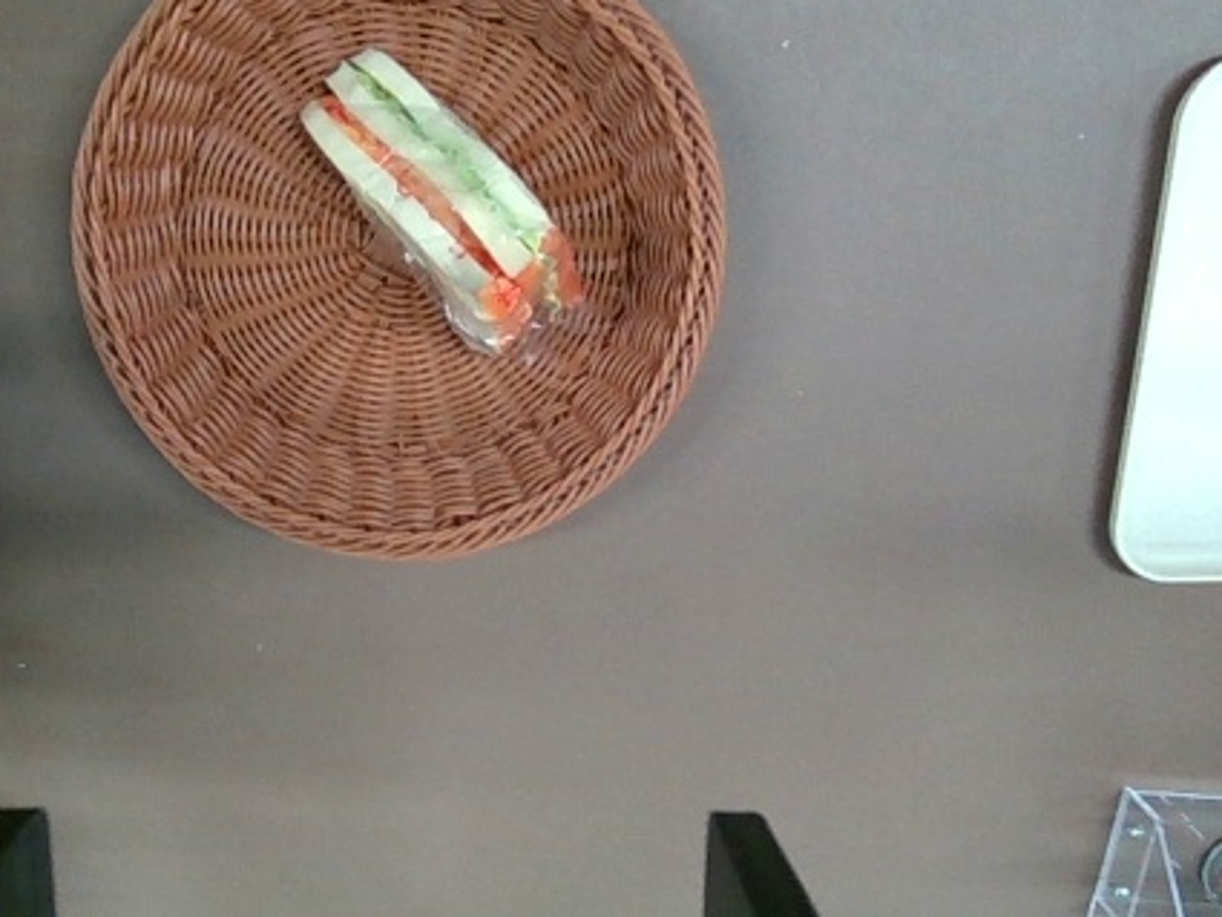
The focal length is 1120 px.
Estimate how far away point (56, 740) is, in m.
0.636
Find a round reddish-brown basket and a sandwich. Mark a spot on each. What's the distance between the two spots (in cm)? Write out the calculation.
Round reddish-brown basket: at (234, 343), depth: about 55.4 cm
Sandwich: at (441, 196), depth: about 44.5 cm
Gap in the image plane: about 11.5 cm
Depth gap = 55.4 - 44.5 = 10.9 cm
Total distance = sqrt(gap in the image plane^2 + depth gap^2) = sqrt(11.5^2 + 10.9^2) = 15.8 cm
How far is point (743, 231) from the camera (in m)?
0.546
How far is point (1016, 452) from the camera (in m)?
0.576
